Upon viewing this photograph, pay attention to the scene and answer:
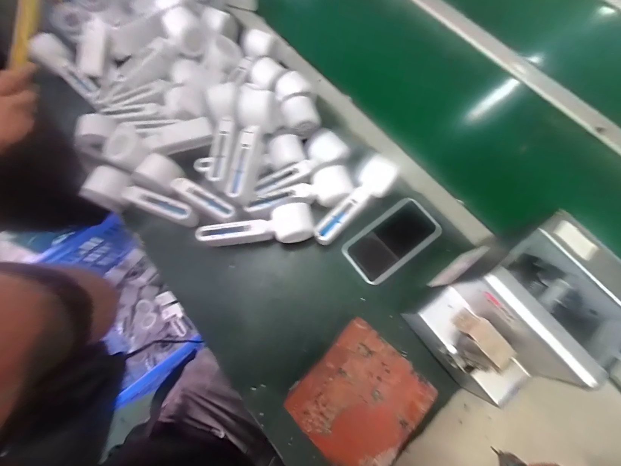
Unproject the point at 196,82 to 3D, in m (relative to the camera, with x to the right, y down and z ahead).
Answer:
(-0.189, -0.249, 0.435)

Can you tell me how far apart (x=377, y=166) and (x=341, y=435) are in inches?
13.95

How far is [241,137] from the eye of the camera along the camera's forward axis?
374 mm

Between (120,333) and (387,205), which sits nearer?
(387,205)

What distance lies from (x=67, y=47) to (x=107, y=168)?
0.895 ft

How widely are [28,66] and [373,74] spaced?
2.806 ft

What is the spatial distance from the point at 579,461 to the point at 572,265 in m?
0.292

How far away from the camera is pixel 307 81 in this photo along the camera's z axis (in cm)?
47.0

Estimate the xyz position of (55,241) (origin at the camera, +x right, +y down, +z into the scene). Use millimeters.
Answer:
(-694, 24, 715)

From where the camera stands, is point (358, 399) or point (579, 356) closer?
point (579, 356)

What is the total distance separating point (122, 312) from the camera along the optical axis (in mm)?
878

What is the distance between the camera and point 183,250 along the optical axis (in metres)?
0.423

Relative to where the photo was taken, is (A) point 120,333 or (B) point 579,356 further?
(A) point 120,333

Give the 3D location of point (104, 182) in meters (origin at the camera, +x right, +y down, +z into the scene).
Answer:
(-0.316, -0.077, 0.402)

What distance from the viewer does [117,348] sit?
0.878m

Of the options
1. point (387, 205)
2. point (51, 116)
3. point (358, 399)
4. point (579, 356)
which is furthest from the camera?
point (51, 116)

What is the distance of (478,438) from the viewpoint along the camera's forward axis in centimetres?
34.6

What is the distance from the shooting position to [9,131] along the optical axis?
16.36 inches

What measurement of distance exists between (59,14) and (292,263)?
0.567m

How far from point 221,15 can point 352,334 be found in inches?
23.69

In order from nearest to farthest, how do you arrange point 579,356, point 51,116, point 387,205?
point 579,356, point 387,205, point 51,116

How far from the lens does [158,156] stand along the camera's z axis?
0.405 m

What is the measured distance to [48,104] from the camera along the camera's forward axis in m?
0.471
